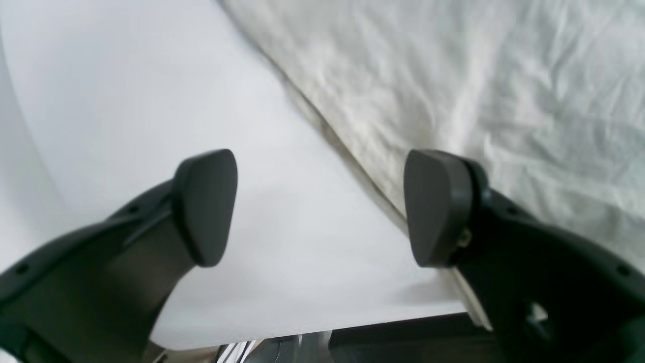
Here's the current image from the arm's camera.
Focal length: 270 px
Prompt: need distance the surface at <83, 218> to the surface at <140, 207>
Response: 33.1 centimeters

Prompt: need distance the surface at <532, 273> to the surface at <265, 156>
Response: 18.6 centimeters

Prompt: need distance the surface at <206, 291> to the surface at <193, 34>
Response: 23.6 centimeters

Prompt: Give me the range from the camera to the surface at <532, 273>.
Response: 6.2 centimeters

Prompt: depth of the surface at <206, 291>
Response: 27.9 centimeters

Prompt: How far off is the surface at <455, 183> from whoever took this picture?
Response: 7.2 centimeters

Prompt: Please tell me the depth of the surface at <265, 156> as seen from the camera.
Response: 21.6 centimeters

